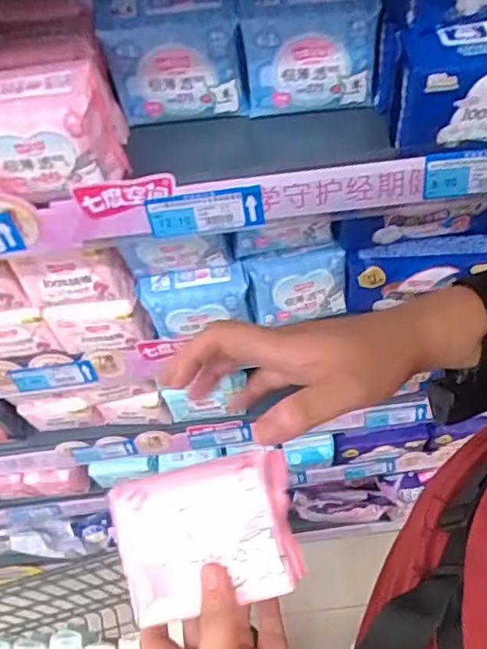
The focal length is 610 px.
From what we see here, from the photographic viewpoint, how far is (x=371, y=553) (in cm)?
144.2

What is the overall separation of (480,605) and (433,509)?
0.100 meters

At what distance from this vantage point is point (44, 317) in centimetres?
71.5

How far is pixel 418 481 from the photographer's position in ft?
3.927

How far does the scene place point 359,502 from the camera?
3.994 ft

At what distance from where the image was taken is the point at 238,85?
1.792 feet

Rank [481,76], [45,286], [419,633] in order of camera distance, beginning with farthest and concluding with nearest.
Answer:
[45,286]
[481,76]
[419,633]

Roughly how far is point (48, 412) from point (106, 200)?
19.63 inches

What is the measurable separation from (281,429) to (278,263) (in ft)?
1.189

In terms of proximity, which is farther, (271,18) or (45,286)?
(45,286)

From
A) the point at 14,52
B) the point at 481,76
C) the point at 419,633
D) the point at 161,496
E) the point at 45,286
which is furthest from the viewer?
the point at 45,286

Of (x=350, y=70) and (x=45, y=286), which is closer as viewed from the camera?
(x=350, y=70)

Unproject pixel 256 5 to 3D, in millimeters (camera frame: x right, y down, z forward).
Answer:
(12, -251, 514)

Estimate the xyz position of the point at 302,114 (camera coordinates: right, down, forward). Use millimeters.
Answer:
(54, -188, 573)

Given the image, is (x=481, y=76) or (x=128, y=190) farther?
(x=128, y=190)

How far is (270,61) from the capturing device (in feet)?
1.704

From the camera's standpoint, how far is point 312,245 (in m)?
0.689

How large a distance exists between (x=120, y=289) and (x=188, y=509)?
0.350 meters

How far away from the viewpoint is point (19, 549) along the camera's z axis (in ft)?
4.356

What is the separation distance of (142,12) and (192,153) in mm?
131

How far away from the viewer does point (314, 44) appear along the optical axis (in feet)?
1.681

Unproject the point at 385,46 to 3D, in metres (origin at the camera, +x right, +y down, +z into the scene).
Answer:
(0.117, -0.225, 0.516)

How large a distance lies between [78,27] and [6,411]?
596 millimetres
